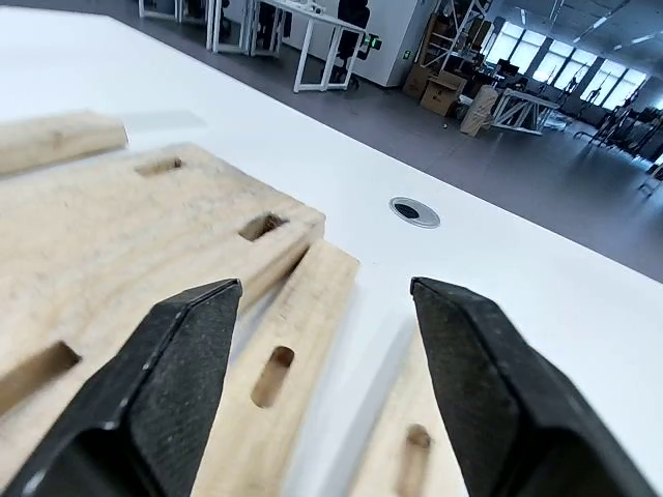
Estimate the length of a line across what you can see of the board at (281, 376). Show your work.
Real span ≈ 3.3 cm
Opposite edges: (237, 361), (312, 387)
Span in the image = sqrt((312 - 237)^2 + (387 - 361)^2) = 79 px
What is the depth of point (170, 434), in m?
0.06
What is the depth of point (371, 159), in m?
0.41
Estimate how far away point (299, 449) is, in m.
0.13
